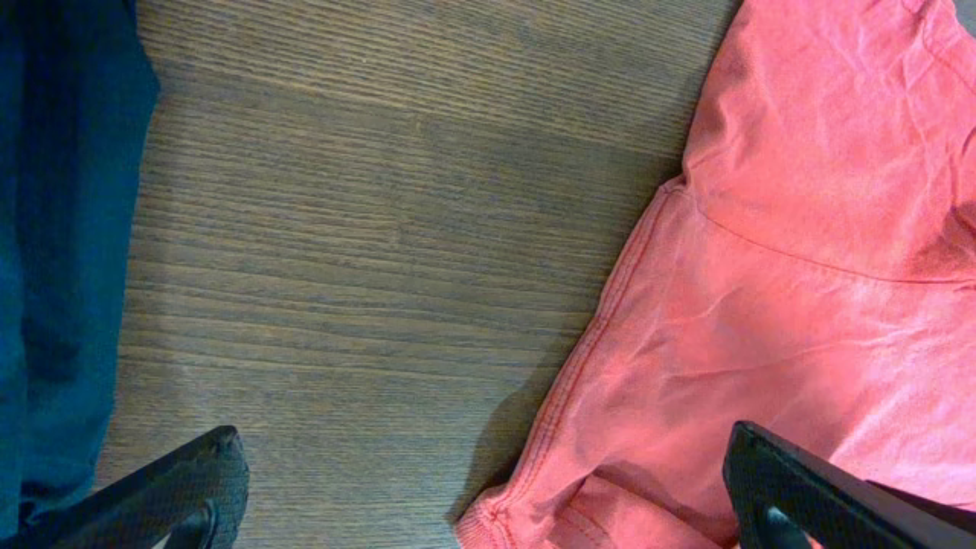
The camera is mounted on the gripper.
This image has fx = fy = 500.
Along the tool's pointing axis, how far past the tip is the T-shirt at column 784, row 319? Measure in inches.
Approx. 5.5 in.

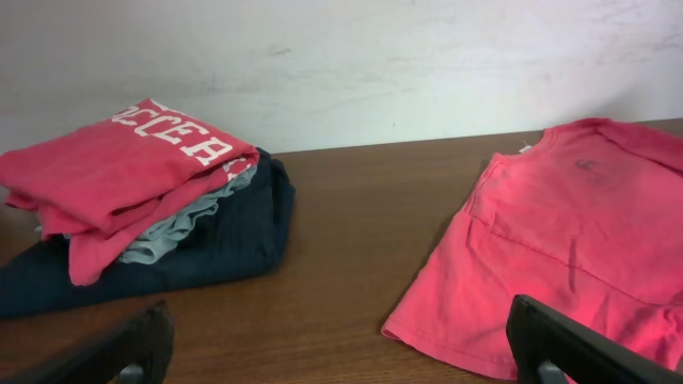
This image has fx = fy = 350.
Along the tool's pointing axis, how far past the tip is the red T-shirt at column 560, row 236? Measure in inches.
Approx. 9.7 in.

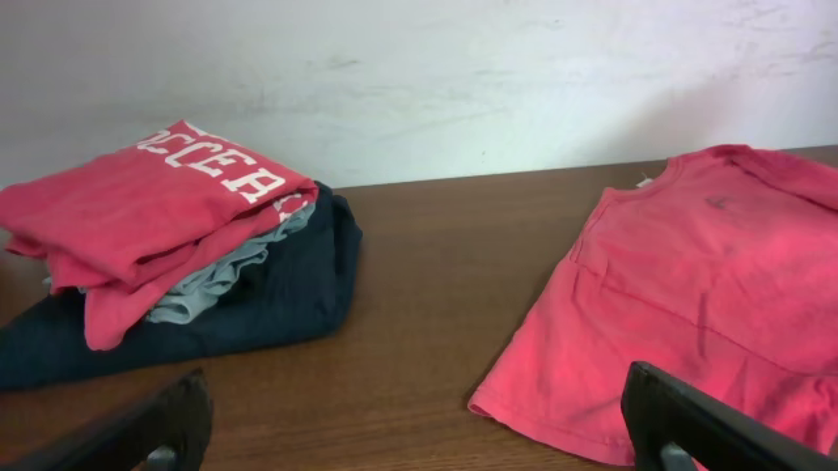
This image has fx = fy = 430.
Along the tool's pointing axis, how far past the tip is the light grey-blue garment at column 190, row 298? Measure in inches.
Approx. 7.5 in.

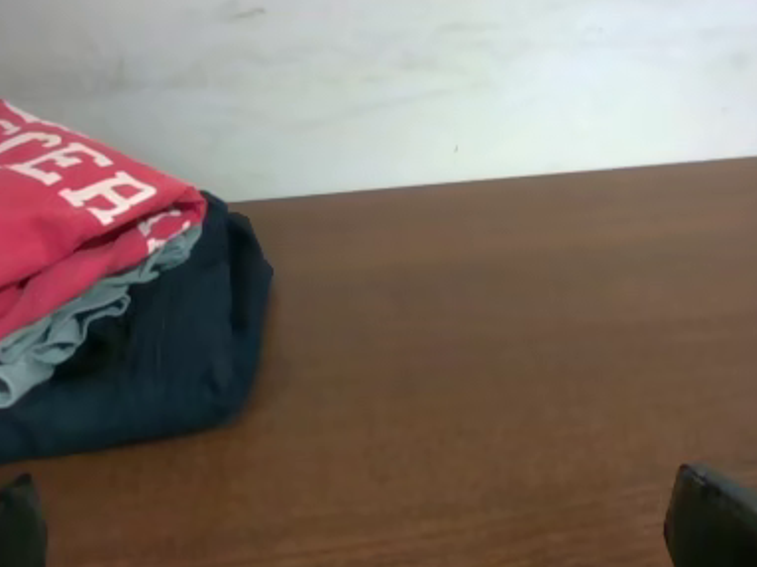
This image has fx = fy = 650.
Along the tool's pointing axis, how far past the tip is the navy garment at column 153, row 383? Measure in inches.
Approx. 8.1 in.

